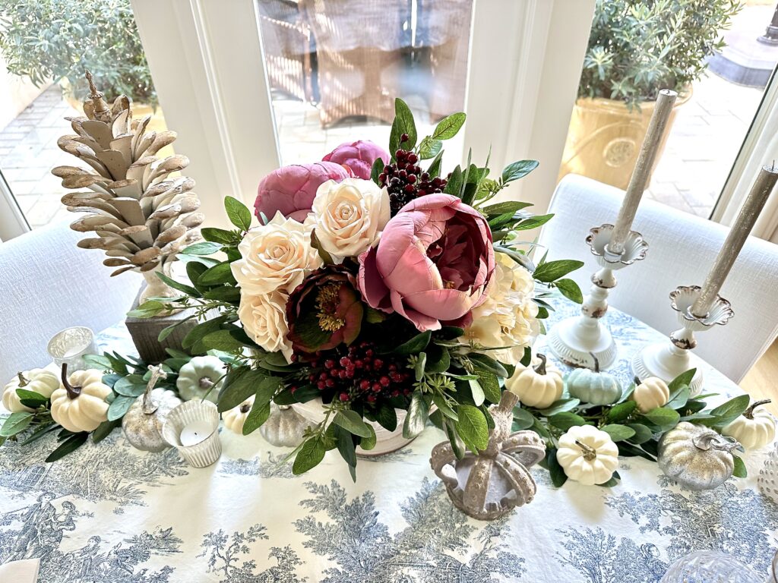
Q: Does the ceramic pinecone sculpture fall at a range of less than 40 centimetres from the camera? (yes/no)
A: No.
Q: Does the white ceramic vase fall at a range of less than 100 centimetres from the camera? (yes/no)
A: Yes.
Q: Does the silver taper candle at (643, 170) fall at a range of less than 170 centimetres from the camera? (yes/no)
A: Yes.
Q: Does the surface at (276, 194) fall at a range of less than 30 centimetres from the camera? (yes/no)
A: No.
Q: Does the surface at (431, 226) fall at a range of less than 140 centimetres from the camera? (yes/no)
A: Yes.
